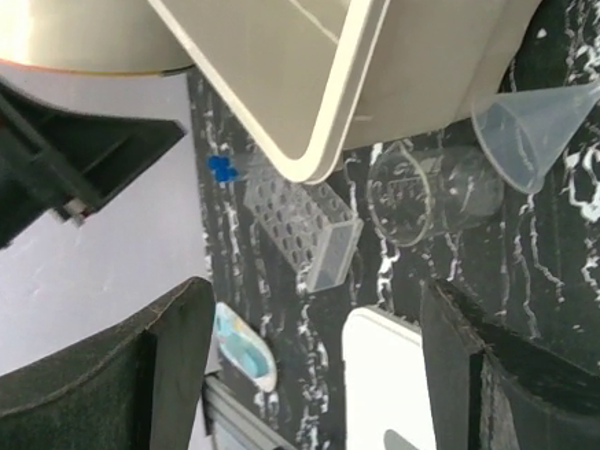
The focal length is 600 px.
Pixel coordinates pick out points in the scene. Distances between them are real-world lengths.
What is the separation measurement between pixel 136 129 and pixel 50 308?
18.20 inches

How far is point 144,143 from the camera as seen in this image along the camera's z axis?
1.345ft

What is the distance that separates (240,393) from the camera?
2.649 ft

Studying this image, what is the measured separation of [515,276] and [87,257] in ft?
1.947

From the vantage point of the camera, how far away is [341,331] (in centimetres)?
56.1

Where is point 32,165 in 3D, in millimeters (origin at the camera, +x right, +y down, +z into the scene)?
(-160, -36, 369)

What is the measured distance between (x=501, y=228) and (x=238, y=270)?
422mm

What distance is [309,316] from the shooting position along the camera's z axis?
0.608 m

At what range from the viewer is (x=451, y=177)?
380 millimetres

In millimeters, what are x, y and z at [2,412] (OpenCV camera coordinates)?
(-32, 20, 67)

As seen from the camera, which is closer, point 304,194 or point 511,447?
point 511,447

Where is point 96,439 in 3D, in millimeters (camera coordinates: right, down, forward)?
(-27, 28, 81)

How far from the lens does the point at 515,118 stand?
0.969ft

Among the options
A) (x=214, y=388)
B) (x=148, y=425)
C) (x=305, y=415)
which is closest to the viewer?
(x=148, y=425)

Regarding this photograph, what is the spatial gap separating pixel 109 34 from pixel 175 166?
1.020 feet

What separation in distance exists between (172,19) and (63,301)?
0.503 metres

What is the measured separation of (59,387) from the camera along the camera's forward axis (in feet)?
0.265

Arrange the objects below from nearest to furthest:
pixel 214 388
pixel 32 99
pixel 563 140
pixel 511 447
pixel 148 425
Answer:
pixel 511 447 < pixel 148 425 < pixel 563 140 < pixel 32 99 < pixel 214 388

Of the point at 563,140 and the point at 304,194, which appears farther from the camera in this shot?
the point at 304,194

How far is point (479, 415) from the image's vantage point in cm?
8.4

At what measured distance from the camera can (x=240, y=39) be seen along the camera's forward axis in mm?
396

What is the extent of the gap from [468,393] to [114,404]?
0.053 m

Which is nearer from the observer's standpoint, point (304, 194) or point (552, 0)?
point (552, 0)
